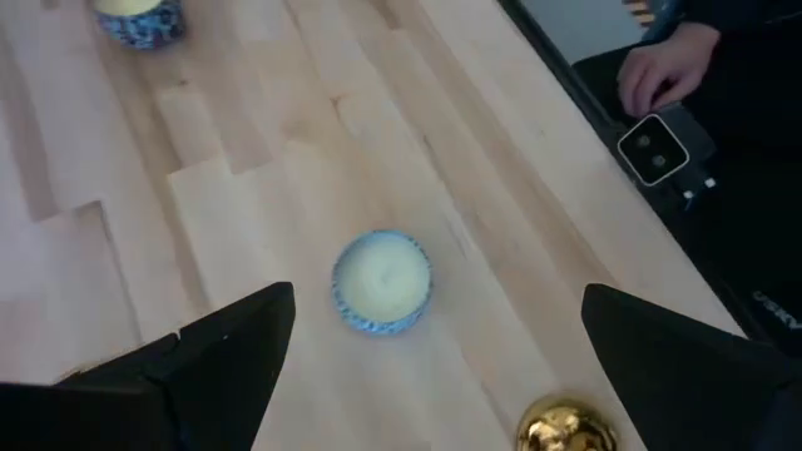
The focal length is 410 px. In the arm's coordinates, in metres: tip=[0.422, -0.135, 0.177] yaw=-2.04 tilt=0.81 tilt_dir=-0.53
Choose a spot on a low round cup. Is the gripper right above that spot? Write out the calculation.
Low round cup: pixel (381, 281)
Going straight down, the gripper lands at: (405, 374)
Error right in the image ≈ -0.016 m
Error up in the image ≈ 0.049 m
Image right, in the arm's axes = (cos(yaw), sin(yaw)) = (cos(-2.04), sin(-2.04)) = (-0.452, -0.892)
Image up, in the arm's axes = (-sin(yaw), cos(yaw)) = (0.892, -0.452)
Move = error right · image right + error up · image up = -0.016 · (-0.452, -0.892) + 0.049 · (0.892, -0.452) = (0.051, -0.008) m
New position = tip + move = (0.422, -0.135) + (0.051, -0.008) = (0.473, -0.143) m
Length of the move = √(0.051² + (-0.008)²) = 0.052 m
Lined up (within 0.02 m)? 0.052 ≥ 0.02, so no
